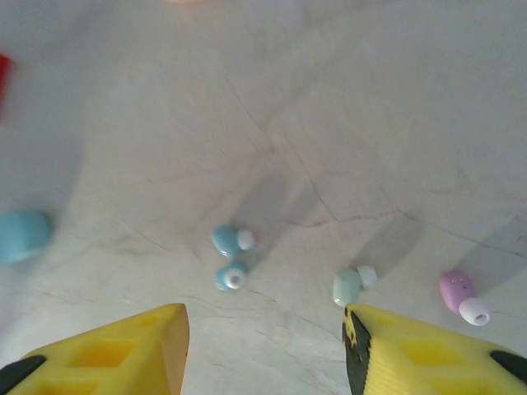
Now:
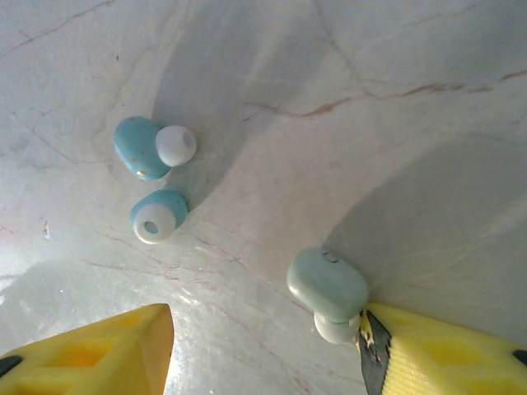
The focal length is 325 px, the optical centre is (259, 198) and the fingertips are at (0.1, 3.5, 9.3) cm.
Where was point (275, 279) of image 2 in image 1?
[295, 308]
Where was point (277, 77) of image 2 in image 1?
[296, 210]
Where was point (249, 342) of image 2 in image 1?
[277, 351]
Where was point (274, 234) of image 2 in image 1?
[294, 284]
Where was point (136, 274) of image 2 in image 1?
[202, 318]
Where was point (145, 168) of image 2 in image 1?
[230, 250]
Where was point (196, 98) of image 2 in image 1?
[255, 217]
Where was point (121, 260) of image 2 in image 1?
[192, 310]
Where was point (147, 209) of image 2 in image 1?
[232, 270]
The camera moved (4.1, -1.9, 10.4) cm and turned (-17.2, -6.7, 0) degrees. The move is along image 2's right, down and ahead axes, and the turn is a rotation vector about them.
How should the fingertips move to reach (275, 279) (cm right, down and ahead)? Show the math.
Same point in image 1: (295, 308)
Lens distortion: small
With the camera's turn undone = (295, 308) rotated by (17.2, 6.7, 0) degrees = (331, 207)
Disparity in y = 207 − 279 = -72 px
Pixels from centre = 207 − 198 = 9 px
Depth = (focal length × move down − pixels from centre × move ahead) / disparity = (325 × (-1.9) − 9 × 10.4) / (-72) = (-617.5 − 93.6) / (-72) = -711.1 / (-72) = 9.9 cm
Right of the camera = (x − centre x) × depth / focal length = (275 − 259) × 9.9 / 325 = 0.5 cm
Down from the camera = (y − centre y) × depth / focal length = (279 − 198) × 9.9 / 325 = 2.5 cm
From the fingertips = (right, down, depth) − fingertips = (0.5, 2.5, 9.9) − (0.1, 3.5, 9.3) = (0.4, -1.0, 0.6) cm
Between the fingers? maybe
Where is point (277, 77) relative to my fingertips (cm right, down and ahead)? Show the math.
Same point in image 1: (296, 210)
Lens distortion: small
With the camera's turn undone = (296, 210) rotated by (17.2, 6.7, 0) degrees = (338, 109)
Disparity in x = 338 − 277 = 61 px
Pixels from centre = 338 − 259 = 79 px
Depth = (focal length × move right − pixels from centre × move ahead) / disparity = (325 × 4.1 − 79 × 10.4) / 61 = (1332.5 − 821.6) / 61 = 510.9 / 61 = 8.4 cm
Right of the camera = (x − centre x) × depth / focal length = (277 − 259) × 8.4 / 325 = 0.5 cm
Down from the camera = (y − centre y) × depth / focal length = (77 − 198) × 8.4 / 325 = -3.1 cm
From the fingertips = (right, down, depth) − fingertips = (0.5, -3.1, 8.4) − (0.1, 3.5, 9.3) = (0.4, -6.6, -0.9) cm
Between the fingers? no
